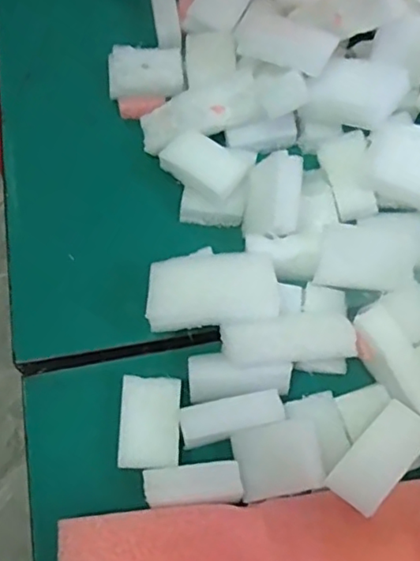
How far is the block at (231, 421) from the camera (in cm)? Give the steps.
Opposite edges: (181, 430), (283, 404)
Actual size ≈ 5.0 cm
Size in the image = sqrt((283 - 181)^2 + (430 - 404)^2) = 105 px
Focal length ≈ 590 px
Distance from the camera = focal length * actual size / size in the image = 590 * 5.0 / 105 = 28.1 cm
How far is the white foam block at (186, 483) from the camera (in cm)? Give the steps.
Opposite edges: (143, 487), (241, 481)
Actual size ≈ 4.4 cm
Size in the image = sqrt((241 - 143)^2 + (487 - 481)^2) = 98 px
Distance from the camera = focal length * actual size / size in the image = 590 * 4.4 / 98 = 26.5 cm
